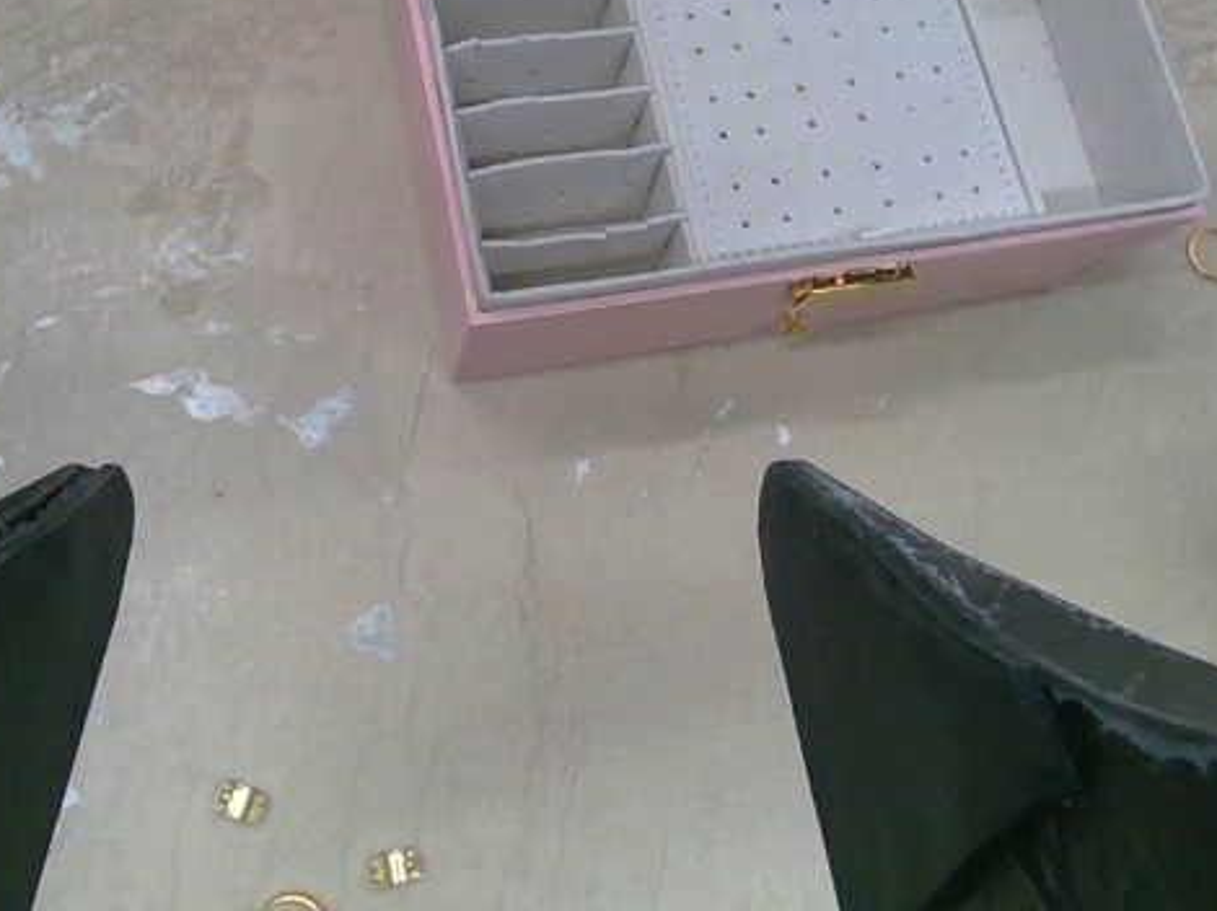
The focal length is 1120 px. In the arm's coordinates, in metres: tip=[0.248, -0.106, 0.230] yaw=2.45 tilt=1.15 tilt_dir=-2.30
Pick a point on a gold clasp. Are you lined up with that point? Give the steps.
Gold clasp: at (889, 275)
Spot straight below the gripper: (401, 593)
Error right in the image ~ 0.137 m
Error up in the image ~ 0.086 m
Image right, in the arm's axes = (cos(yaw), sin(yaw)) = (cos(2.45), sin(2.45)) = (-0.770, 0.638)
Image up, in the arm's axes = (-sin(yaw), cos(yaw)) = (-0.638, -0.770)
Move = error right * image right + error up * image up = 0.137 * (-0.770, 0.638) + 0.086 * (-0.638, -0.770) = (-0.160, 0.021) m
New position = tip + move = (0.248, -0.106) + (-0.160, 0.021) = (0.088, -0.085) m
Length of the move = sqrt((-0.160)**2 + 0.021**2) = 0.161 m
Lined up (within 0.02 m)? 0.161 >= 0.02, so no
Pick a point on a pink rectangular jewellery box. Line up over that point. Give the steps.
Pink rectangular jewellery box: at (791, 84)
Spot straight below the gripper: (401, 593)
Error right in the image ~ 0.110 m
Error up in the image ~ 0.144 m
Image right, in the arm's axes = (cos(yaw), sin(yaw)) = (cos(2.45), sin(2.45)) = (-0.770, 0.638)
Image up, in the arm's axes = (-sin(yaw), cos(yaw)) = (-0.638, -0.770)
Move = error right * image right + error up * image up = 0.110 * (-0.770, 0.638) + 0.144 * (-0.638, -0.770) = (-0.177, -0.041) m
New position = tip + move = (0.248, -0.106) + (-0.177, -0.041) = (0.071, -0.147) m
Length of the move = sqrt((-0.177)**2 + (-0.041)**2) = 0.182 m
Lined up already (within 0.02 m)? 0.182 >= 0.02, so no
